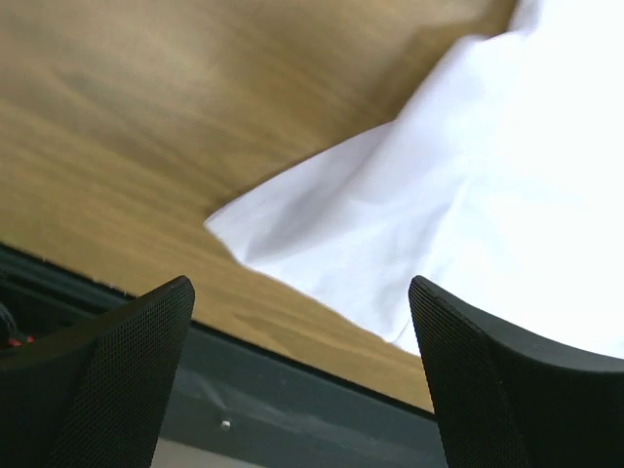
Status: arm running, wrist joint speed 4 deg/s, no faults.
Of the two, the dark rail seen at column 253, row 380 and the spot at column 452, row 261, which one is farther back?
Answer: the dark rail seen at column 253, row 380
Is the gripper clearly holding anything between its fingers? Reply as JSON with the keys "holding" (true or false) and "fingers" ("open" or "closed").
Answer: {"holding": false, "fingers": "open"}
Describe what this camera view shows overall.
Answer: A white piece of cloth lies on a brown wooden surface, with part of it creased and stretching toward the upper right. Two dark gripper fingers come in from the bottom of the view. A dark strip runs diagonally across the lower part, along the edge of the wood.
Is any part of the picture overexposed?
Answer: Yes, the white area on the right is so bright that most of its detail is lost.
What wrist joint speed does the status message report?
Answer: The reported wrist joint speed is 4 deg/s.
